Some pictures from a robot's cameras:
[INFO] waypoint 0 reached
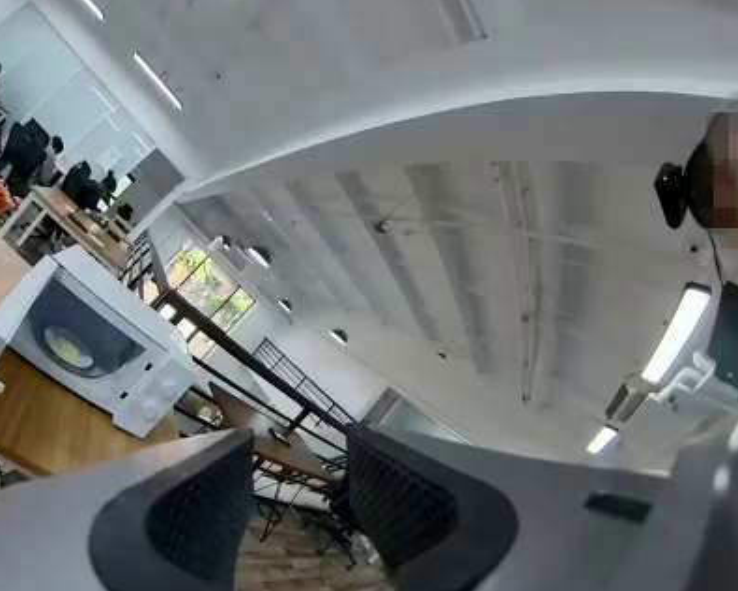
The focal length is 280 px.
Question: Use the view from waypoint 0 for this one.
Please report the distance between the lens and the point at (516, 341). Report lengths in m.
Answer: Roughly 4.10 m

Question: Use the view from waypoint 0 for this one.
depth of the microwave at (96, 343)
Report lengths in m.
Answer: Roughly 0.56 m

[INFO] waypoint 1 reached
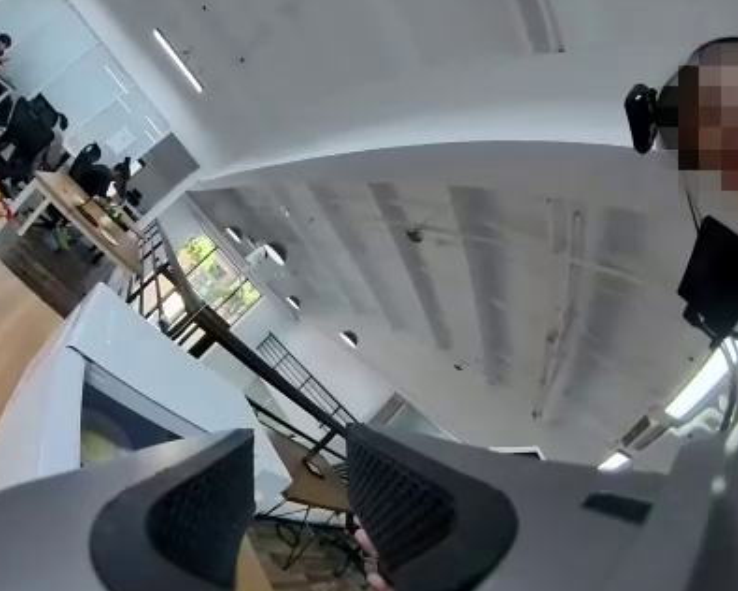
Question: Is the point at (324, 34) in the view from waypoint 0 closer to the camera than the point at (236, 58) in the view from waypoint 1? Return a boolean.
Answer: True

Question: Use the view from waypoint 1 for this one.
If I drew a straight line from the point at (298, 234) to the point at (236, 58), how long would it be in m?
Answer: Roughly 3.49 m

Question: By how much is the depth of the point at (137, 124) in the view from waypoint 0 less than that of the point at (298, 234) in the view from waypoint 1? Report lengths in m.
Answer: 2.45 m

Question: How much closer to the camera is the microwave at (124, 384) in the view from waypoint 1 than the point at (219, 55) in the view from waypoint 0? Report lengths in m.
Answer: 2.48 m

